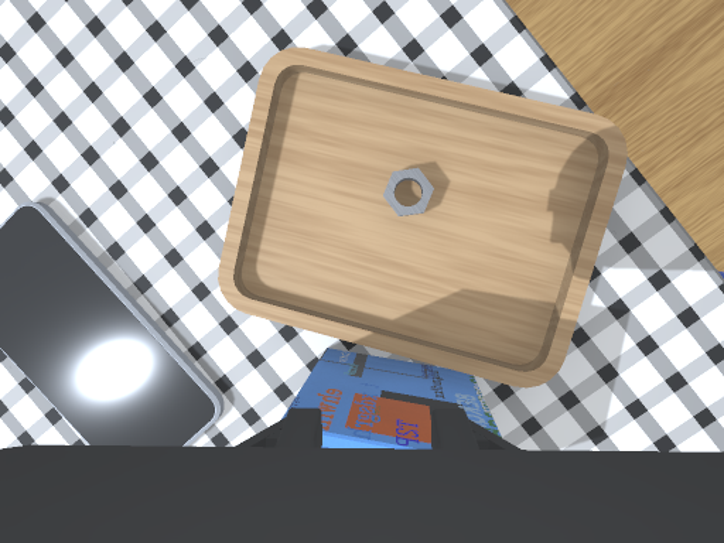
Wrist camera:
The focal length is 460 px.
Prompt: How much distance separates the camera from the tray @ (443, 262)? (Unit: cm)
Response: 20.9 cm

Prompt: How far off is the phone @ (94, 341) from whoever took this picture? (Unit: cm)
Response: 22.3 cm

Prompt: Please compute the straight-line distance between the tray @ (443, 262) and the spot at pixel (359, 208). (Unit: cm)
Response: 4.5 cm

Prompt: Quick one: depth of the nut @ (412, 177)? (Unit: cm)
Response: 19.6 cm

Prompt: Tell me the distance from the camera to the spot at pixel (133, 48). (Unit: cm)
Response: 21.5 cm

